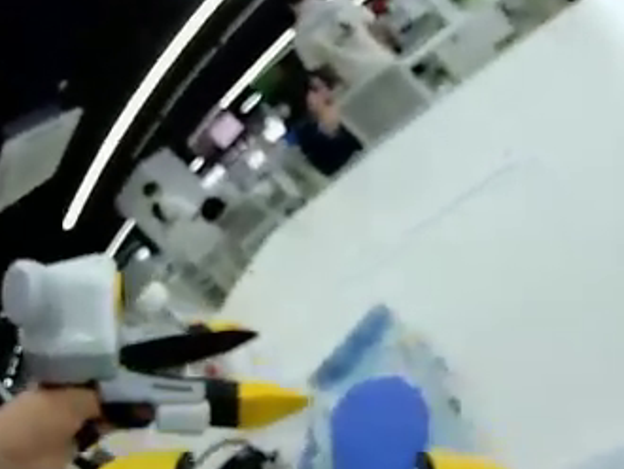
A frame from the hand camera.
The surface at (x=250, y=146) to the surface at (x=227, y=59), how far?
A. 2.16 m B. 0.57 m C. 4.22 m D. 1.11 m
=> A.
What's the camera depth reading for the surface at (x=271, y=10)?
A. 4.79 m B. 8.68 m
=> A.
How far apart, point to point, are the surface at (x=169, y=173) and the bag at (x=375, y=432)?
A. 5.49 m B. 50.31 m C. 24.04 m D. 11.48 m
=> A.
